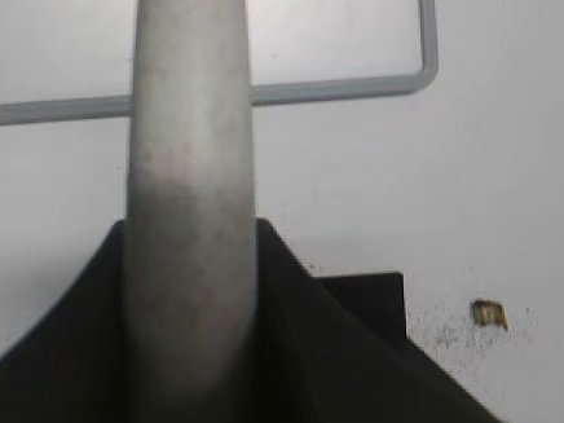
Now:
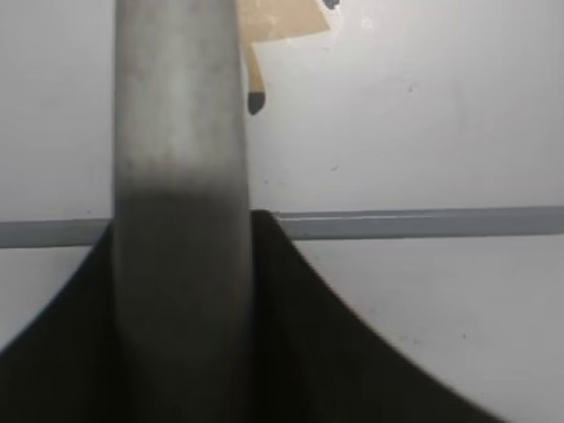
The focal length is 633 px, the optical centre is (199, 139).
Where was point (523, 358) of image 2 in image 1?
[388, 167]
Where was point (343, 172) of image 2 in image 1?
[279, 56]
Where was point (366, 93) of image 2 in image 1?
[292, 5]
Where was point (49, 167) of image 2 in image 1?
[85, 60]
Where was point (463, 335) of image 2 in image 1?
[353, 156]
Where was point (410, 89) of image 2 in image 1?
[318, 2]
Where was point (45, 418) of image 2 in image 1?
on the gripper
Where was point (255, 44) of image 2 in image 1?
out of view
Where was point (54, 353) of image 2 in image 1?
on the gripper
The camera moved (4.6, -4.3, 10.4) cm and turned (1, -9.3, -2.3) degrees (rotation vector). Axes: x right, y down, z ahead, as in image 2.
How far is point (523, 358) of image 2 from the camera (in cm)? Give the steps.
Same point in image 1: (388, 167)
Lens distortion: small
Corrected for the turn = (388, 167) rotated by (-1, 9.3, 2.3) degrees = (505, 191)
Shift in y = 191 - 358 = -167 px
Pixels from centre = 191 - 139 = 52 px
Depth = (focal length · move down - pixels from centre · move ahead) / shift = (633 · (-4.3) - 52 · 10.4) / (-167) = (-2721.9 - 540.8) / (-167) = -3262.7 / (-167) = 19.5 cm
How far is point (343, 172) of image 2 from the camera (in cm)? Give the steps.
Same point in image 1: (279, 56)
Lens distortion: small
Corrected for the turn = (279, 56) rotated by (-1, 9.3, 2.3) degrees = (389, 70)
Shift in y = 70 - 172 = -102 px
Pixels from centre = 70 - 139 = -69 px
Depth = (focal length · move down - pixels from centre · move ahead) / shift = (633 · (-4.3) - (-69) · 10.4) / (-102) = (-2721.9 - (-717.6)) / (-102) = -2004.3 / (-102) = 19.6 cm
